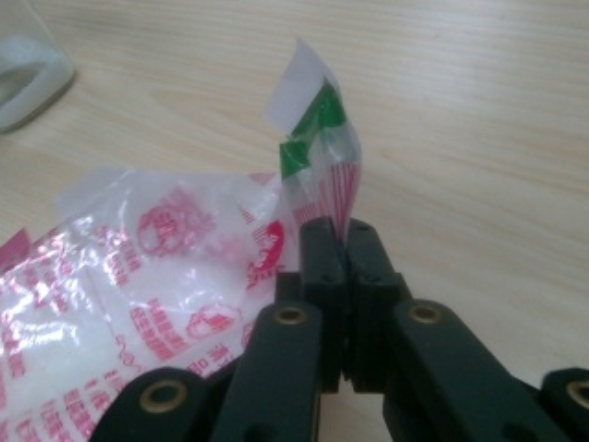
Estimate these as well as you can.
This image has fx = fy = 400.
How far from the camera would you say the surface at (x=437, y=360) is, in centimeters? 5.8 cm.
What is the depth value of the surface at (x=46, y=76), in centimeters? 24.6 cm.
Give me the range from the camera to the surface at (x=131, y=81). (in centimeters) 25.5 cm.
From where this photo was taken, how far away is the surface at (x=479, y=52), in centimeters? 22.0 cm.
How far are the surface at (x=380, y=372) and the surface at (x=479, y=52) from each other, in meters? 0.208 m.
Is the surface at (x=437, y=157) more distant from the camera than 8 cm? Yes.
